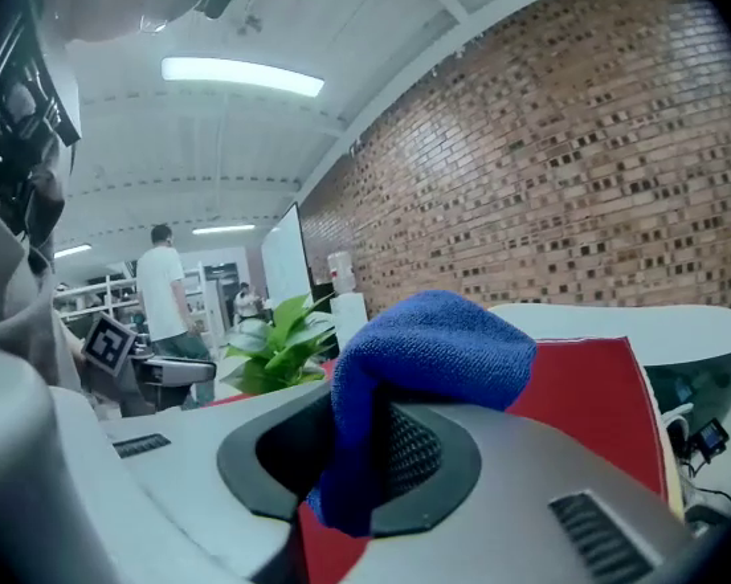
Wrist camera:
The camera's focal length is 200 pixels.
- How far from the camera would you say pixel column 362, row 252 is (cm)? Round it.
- 266 cm
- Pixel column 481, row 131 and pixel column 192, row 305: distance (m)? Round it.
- 6.48 m
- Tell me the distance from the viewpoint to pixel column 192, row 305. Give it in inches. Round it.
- 166 in
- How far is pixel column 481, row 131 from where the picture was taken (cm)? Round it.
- 120 cm
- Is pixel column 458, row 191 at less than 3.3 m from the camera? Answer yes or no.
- yes
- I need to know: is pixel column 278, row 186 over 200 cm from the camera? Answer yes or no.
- yes
